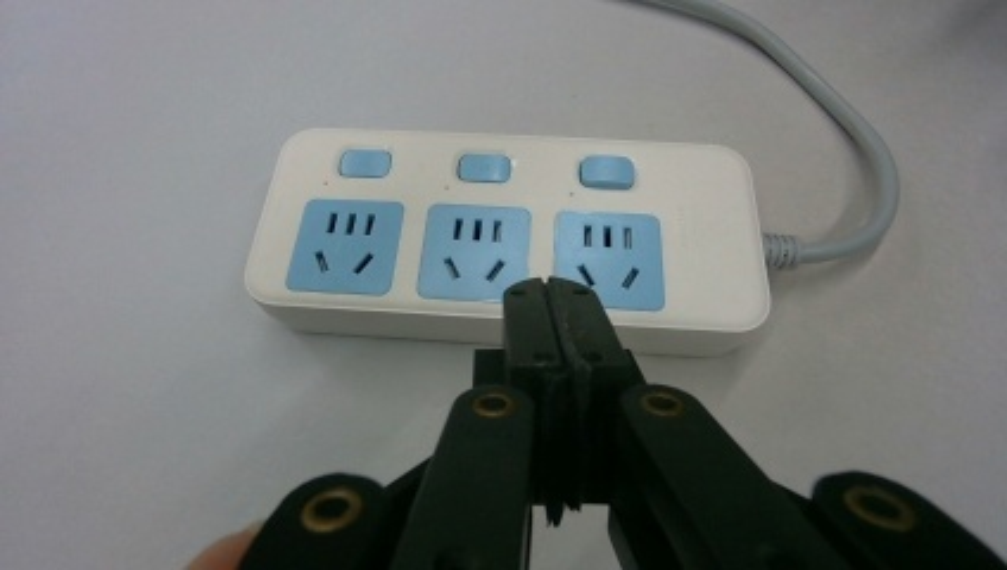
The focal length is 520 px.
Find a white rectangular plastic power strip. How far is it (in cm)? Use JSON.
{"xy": [416, 219], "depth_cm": 17.2}
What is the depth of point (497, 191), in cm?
17.7
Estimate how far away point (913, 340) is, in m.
0.182
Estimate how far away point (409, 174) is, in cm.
18.0
